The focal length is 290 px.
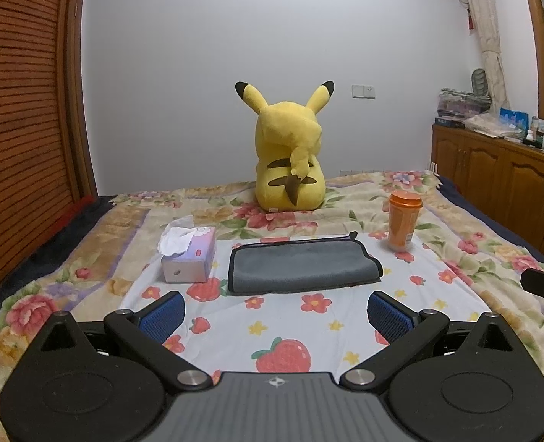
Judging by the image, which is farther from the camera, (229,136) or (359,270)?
(229,136)

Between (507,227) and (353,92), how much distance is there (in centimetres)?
131.3

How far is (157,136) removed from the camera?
5.800ft

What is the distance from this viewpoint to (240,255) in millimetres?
632

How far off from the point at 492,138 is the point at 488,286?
49.32 inches

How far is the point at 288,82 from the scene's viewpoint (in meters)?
1.705

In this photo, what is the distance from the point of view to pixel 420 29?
1.539 m

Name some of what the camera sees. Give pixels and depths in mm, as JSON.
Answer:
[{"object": "bed", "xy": [447, 231], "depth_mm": 743}]

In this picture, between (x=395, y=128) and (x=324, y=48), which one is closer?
(x=324, y=48)

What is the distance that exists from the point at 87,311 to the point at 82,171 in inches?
25.94

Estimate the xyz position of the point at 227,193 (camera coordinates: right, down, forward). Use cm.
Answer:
(-17.8, -10.7, 111.4)

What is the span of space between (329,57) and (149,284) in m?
1.766

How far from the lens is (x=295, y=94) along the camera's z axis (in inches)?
68.52

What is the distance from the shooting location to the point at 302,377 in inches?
2.33

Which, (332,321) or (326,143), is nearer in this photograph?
(332,321)

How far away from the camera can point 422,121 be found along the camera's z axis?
5.994ft

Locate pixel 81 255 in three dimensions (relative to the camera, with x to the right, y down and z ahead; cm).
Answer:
(-50.8, 8.9, 62.8)

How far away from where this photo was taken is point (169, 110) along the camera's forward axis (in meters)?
1.706
